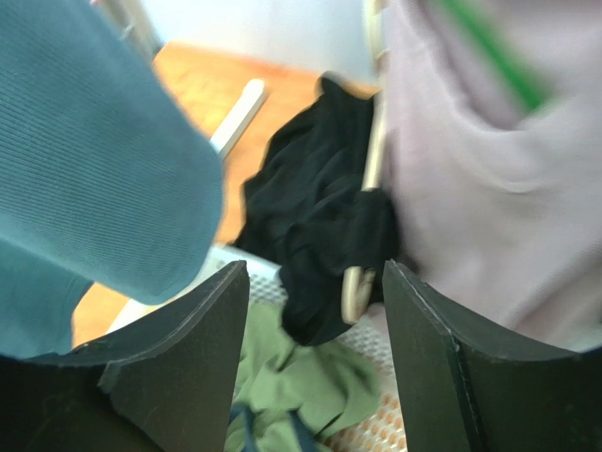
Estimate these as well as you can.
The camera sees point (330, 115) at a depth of 57 centimeters.
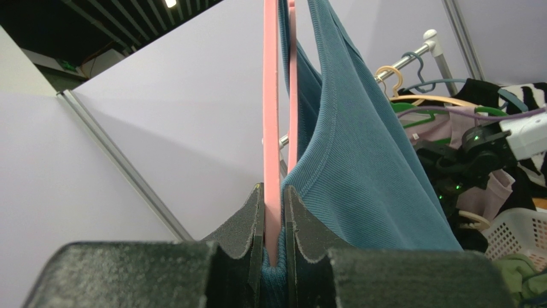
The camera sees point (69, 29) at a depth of 310 centimeters.
